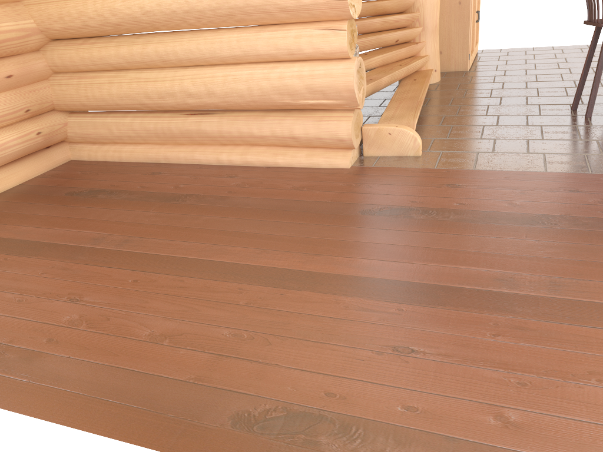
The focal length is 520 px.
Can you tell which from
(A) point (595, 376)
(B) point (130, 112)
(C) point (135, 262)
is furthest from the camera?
(B) point (130, 112)

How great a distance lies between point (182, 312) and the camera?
272 centimetres

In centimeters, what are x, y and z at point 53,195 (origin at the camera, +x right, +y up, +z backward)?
(-217, 27, -457)

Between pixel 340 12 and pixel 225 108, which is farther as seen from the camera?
pixel 225 108

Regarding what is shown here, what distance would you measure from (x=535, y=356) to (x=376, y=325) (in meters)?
0.69

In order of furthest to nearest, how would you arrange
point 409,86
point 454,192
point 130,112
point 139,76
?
point 409,86, point 130,112, point 139,76, point 454,192

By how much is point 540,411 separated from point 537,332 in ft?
1.57

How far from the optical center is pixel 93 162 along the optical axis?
5.34 m

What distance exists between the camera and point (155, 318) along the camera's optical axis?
270cm

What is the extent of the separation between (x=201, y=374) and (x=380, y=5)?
5752 mm

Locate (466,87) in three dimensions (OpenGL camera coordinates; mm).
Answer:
(2117, 1776, -6716)

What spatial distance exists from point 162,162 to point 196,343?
9.85 ft

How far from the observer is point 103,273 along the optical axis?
3.19 metres

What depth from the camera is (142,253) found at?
337 cm

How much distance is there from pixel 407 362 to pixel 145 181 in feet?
10.5

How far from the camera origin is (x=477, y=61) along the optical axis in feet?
27.2

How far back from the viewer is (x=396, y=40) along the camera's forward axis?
667 cm

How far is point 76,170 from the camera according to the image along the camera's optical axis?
5.16 metres

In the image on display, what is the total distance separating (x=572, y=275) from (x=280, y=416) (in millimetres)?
1687

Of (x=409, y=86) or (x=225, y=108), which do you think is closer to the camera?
(x=225, y=108)

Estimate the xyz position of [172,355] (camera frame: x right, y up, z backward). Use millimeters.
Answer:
(-598, -598, -2415)

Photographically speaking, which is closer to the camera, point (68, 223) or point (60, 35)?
point (68, 223)

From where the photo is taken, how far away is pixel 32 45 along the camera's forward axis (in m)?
4.96
